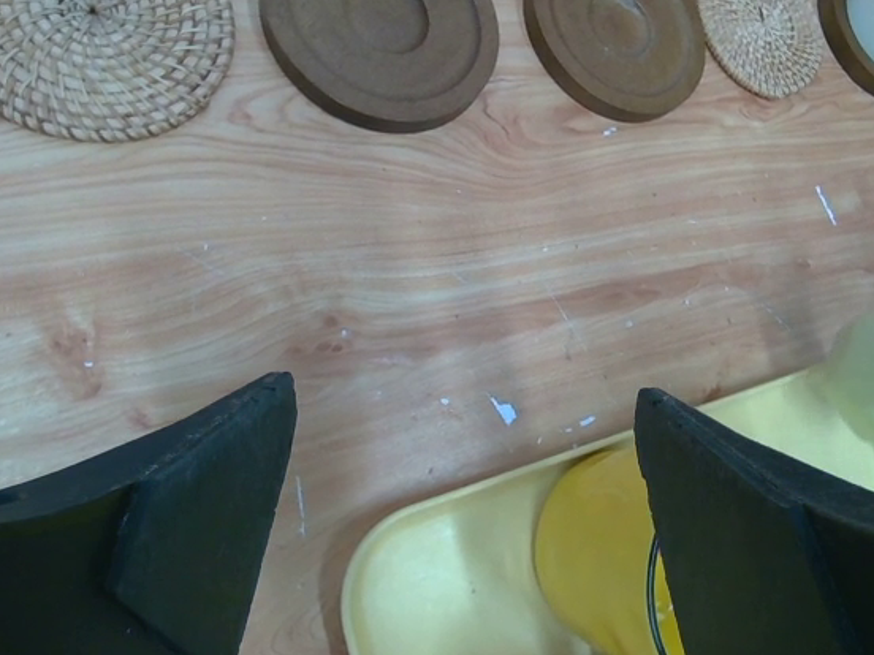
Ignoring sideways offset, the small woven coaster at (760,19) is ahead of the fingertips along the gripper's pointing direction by 12.0 inches.
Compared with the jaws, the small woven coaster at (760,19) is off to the right.
